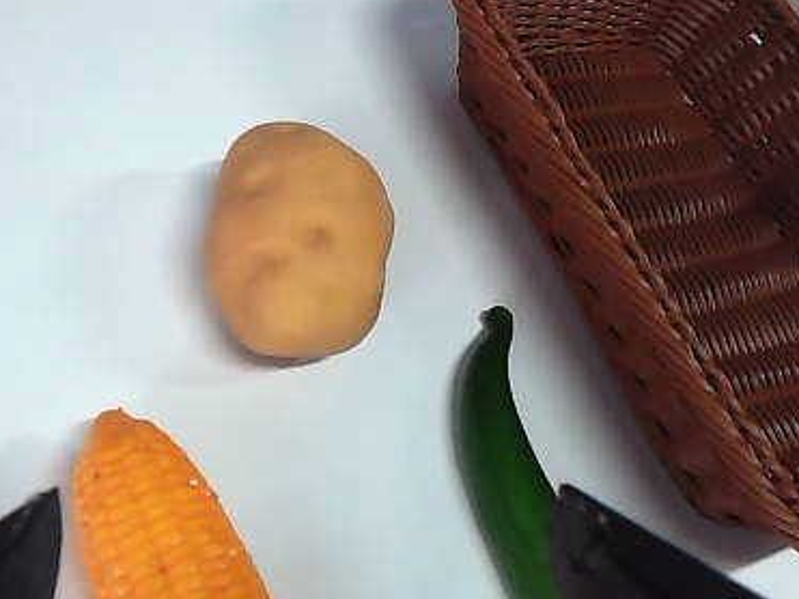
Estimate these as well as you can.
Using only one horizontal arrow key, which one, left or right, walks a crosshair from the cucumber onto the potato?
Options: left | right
left
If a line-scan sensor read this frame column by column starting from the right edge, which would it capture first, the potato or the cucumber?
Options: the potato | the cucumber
the cucumber
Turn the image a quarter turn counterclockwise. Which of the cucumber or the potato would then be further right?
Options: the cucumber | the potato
the cucumber
